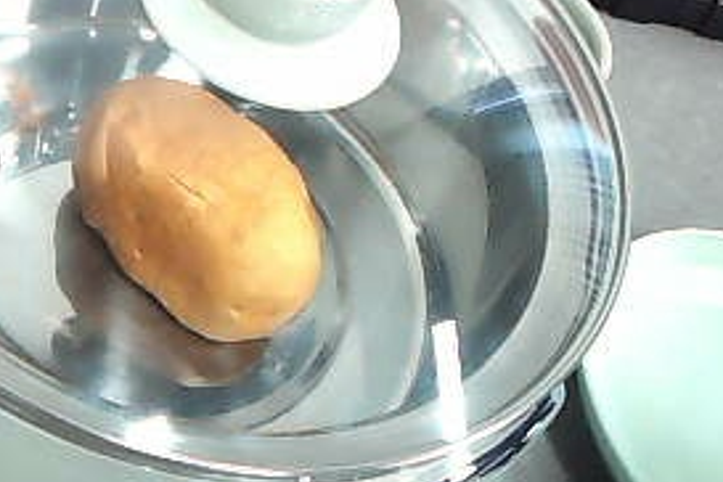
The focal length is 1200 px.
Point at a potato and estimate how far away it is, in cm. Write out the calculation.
Location: (194, 197)
Edge pixels: (97, 103), (301, 308)
Apparent size = √((301 − 97)² + (308 − 103)²) = 289 px
Physical size ≈ 9.0 cm
Distance = focal length × physical size ÷ apparent size = 1200 × 9.0 ÷ 289 = 37.4 cm
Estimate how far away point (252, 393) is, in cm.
40.7
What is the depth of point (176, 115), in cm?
36.9
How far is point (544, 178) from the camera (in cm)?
37.6
